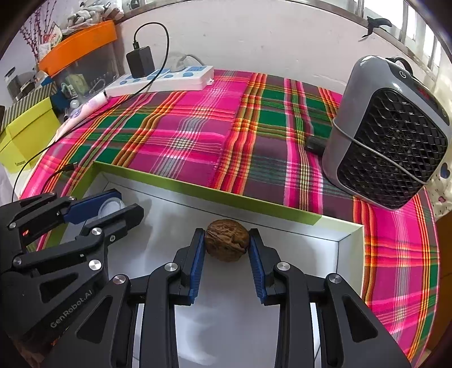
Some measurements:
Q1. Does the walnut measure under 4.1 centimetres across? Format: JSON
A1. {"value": true}

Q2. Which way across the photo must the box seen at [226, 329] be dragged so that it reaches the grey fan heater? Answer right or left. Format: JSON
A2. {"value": "right"}

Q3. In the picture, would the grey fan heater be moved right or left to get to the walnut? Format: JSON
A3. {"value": "left"}

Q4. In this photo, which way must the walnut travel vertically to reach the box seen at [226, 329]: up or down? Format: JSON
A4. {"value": "down"}

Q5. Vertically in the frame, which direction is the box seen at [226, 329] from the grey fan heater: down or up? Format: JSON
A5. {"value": "down"}

